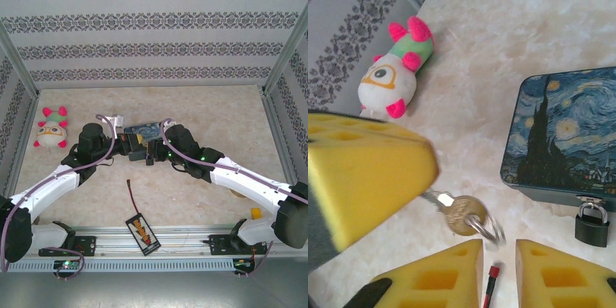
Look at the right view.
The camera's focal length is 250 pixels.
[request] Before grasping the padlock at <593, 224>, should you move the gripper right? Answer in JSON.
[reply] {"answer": true}
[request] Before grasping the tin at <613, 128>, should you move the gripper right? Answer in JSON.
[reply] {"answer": true}
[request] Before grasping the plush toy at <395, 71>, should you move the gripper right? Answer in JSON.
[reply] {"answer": false}
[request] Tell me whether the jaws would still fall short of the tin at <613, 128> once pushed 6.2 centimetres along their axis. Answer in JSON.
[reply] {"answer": true}
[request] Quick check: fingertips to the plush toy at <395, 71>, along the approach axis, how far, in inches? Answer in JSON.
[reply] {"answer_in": 16.0}
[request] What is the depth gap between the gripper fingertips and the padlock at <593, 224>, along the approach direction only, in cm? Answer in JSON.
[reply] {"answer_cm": 11.8}
